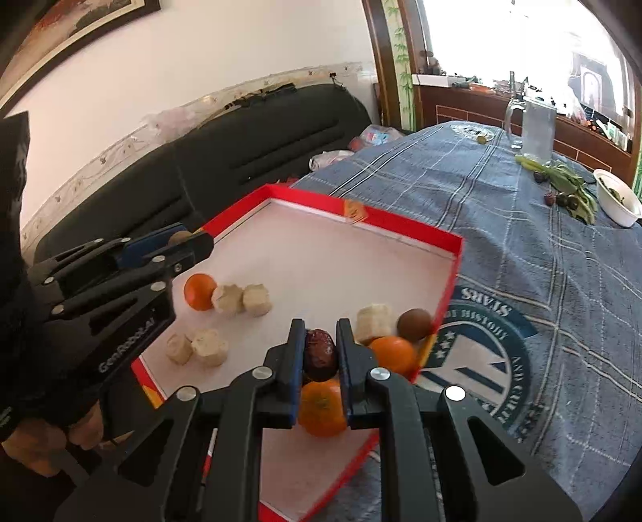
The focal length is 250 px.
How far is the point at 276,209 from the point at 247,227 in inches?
1.86

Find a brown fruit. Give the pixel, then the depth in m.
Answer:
[415, 324], 0.154 m

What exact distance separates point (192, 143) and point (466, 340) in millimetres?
1031

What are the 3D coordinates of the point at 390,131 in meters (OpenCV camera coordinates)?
(0.319, -0.589, 0.945)

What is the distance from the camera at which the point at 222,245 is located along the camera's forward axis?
0.913 feet

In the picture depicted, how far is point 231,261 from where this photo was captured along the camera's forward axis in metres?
0.255

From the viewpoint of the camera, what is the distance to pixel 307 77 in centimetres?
110.4

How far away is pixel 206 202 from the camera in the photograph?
85.0 centimetres

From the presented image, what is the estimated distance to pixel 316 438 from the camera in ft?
0.405

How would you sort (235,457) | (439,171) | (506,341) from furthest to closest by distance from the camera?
(439,171)
(506,341)
(235,457)

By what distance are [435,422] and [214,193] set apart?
96.5cm

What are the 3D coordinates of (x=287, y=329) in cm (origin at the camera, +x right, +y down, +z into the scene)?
(-2.3, 5.0, 18.5)

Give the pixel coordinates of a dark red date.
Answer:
(320,353)

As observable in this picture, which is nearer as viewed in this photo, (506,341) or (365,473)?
(365,473)

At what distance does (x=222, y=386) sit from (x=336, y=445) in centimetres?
9.0

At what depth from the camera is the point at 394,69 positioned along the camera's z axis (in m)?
1.118

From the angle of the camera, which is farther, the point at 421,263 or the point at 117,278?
the point at 421,263

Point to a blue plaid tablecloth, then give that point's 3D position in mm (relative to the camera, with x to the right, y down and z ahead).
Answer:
(522,209), at (281, -77, 247)

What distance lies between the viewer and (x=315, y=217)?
0.959 ft

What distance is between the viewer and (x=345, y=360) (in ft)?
0.295
